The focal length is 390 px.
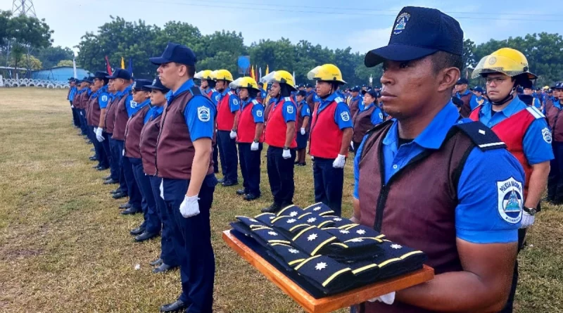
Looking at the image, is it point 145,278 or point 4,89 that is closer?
point 145,278

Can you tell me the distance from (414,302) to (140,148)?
3.87 metres

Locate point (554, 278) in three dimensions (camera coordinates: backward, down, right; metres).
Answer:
(-4.19, 1.31, 2.93)

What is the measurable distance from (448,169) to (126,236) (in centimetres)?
532

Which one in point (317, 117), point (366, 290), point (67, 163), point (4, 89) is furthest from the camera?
point (4, 89)

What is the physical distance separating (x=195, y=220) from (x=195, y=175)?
0.43m

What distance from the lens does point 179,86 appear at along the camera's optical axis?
139 inches

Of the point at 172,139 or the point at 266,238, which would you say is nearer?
the point at 266,238

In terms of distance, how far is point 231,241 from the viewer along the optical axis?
1.42 meters

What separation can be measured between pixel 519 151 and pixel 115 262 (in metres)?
4.51

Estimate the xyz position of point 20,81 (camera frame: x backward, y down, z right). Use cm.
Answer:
(-4672, -901, -3119)

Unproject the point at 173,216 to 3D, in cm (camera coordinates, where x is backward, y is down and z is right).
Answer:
(-368, 56, -102)

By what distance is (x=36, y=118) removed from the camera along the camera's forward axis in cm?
2077

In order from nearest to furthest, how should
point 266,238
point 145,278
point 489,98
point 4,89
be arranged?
point 266,238 → point 489,98 → point 145,278 → point 4,89

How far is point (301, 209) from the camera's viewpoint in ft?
5.16

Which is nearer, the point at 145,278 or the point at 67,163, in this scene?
the point at 145,278

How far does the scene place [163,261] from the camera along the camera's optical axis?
4.61 m

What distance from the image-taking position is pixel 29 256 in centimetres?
504

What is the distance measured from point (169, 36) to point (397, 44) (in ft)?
190

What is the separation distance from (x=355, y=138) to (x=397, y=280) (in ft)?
26.9

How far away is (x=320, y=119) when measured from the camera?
575 centimetres

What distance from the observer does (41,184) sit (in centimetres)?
847

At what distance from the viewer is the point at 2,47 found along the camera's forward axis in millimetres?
59469
